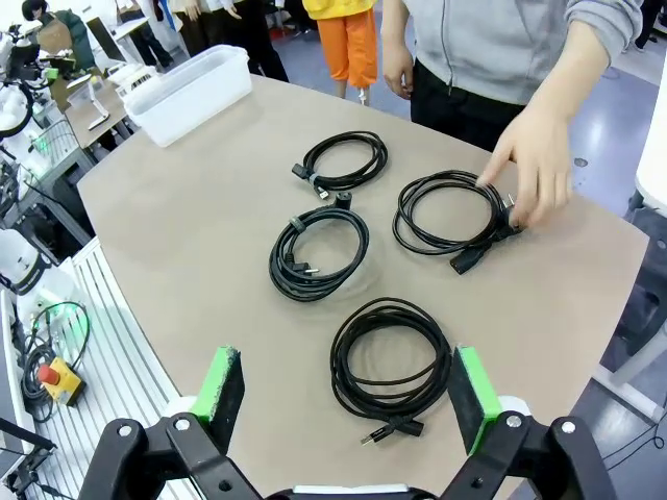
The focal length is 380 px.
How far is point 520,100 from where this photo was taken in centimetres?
65.5

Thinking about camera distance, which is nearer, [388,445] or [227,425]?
[227,425]

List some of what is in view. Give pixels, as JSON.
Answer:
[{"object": "clear plastic bin", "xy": [193, 92]}]

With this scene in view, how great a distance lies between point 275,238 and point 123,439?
503 mm

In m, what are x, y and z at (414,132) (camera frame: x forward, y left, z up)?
(0.655, -0.143, 0.238)

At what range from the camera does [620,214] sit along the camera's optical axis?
1431 mm

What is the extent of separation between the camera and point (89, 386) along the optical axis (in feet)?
2.17

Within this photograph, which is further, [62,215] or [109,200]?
[62,215]

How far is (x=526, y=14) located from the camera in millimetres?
466

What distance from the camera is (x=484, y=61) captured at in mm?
601

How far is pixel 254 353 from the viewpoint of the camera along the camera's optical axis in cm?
46.4

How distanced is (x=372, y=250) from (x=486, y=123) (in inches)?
18.14

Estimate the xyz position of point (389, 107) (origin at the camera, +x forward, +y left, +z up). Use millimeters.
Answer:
(2298, -343, 1005)

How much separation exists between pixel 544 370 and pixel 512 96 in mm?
554

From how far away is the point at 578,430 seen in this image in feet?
0.27

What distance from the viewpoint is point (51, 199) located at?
152.8cm

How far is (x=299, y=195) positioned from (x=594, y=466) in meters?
0.59

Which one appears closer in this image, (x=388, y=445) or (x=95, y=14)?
(x=388, y=445)
